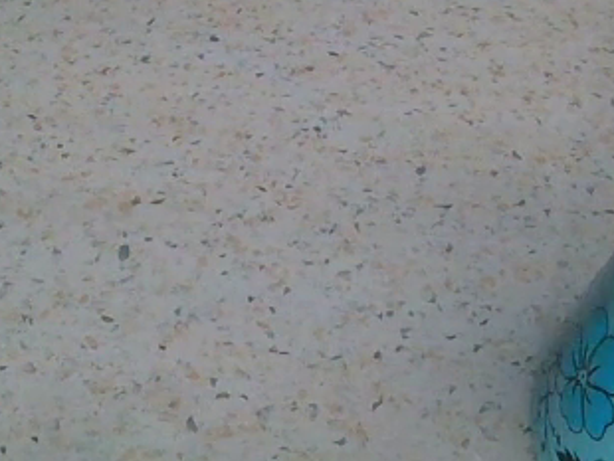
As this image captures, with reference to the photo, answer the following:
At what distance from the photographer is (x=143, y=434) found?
0.181m

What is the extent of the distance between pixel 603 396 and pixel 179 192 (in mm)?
134

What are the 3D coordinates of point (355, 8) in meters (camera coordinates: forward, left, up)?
(0.307, -0.019, 0.088)

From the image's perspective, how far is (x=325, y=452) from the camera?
181 millimetres

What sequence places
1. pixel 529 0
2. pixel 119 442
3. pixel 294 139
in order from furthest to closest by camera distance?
pixel 529 0
pixel 294 139
pixel 119 442

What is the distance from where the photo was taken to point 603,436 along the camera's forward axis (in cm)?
15.4

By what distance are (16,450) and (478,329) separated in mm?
118

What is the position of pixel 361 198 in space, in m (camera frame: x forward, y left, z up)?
(0.236, -0.017, 0.010)

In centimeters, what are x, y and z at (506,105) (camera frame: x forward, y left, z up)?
(27.0, -7.0, 4.4)

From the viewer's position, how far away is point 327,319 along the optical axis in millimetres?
206

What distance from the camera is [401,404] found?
190mm

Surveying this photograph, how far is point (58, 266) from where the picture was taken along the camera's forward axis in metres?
0.213

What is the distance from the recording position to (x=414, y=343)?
20.2 cm

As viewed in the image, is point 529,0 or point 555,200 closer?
point 555,200

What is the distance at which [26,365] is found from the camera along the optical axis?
192 millimetres

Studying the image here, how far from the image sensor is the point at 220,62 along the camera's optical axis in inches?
10.94

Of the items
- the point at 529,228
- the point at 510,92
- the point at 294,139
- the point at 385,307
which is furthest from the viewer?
the point at 510,92

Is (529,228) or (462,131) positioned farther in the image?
(462,131)

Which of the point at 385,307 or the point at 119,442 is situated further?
the point at 385,307

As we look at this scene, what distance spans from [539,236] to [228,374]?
0.334 feet

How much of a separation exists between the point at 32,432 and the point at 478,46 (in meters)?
0.208

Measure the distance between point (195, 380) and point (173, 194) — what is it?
2.55 inches
